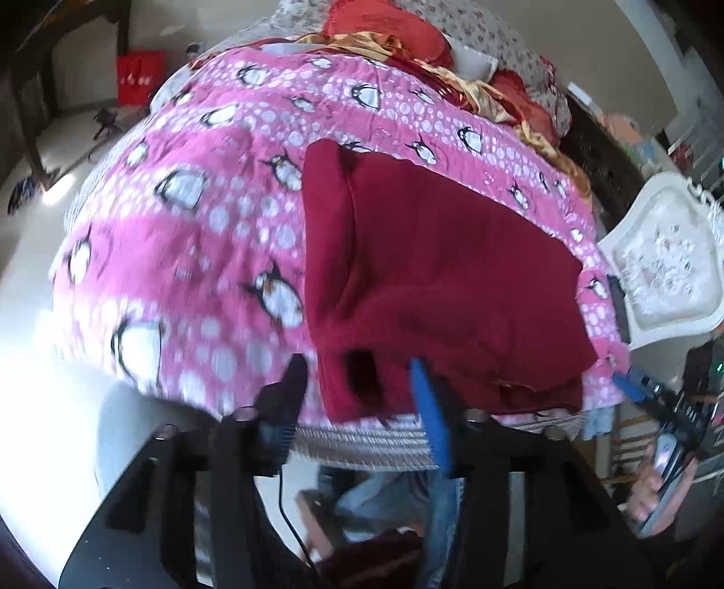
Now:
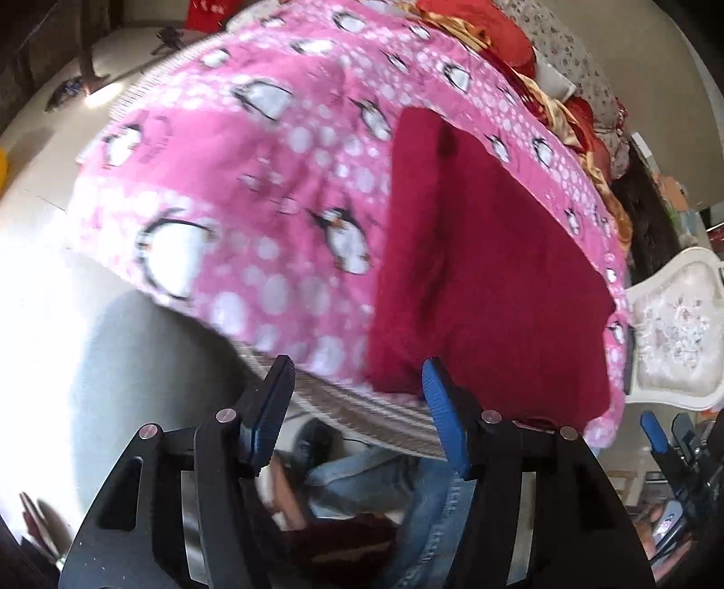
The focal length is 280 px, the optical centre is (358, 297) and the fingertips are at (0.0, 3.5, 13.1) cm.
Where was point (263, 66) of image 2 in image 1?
[177, 154]
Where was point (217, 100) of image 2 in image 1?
[142, 204]
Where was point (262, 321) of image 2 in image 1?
[219, 388]
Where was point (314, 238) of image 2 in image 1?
[248, 307]
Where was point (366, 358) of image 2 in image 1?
[319, 397]
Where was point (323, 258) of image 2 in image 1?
[260, 321]
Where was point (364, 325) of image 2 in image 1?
[311, 369]
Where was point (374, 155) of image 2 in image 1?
[291, 209]
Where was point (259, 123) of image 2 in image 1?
[180, 217]
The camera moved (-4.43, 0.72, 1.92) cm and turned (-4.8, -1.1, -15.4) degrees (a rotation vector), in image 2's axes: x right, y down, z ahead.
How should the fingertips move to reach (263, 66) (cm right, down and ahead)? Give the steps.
Match in image 1: (177, 154)
Lens distortion: too large to triangulate
Depth ~ 18.3 cm
Right of the camera ~ -8.9 cm
Down from the camera ~ -21.4 cm
Offset = (right, down, depth) - fingertips = (-8.9, -21.4, 18.3) - (0.0, 3.5, 13.1) = (-8.9, -24.9, 5.2) cm
Between the fingers? no
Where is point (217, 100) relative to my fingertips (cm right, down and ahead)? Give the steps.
Match in image 1: (142, 204)
Lens distortion: too large to triangulate
Depth ~ 15.2 cm
Right of the camera ~ -10.6 cm
Down from the camera ~ -14.8 cm
Offset = (right, down, depth) - fingertips = (-10.6, -14.8, 15.2) - (0.0, 3.5, 13.1) = (-10.6, -18.3, 2.1) cm
Between the fingers? no
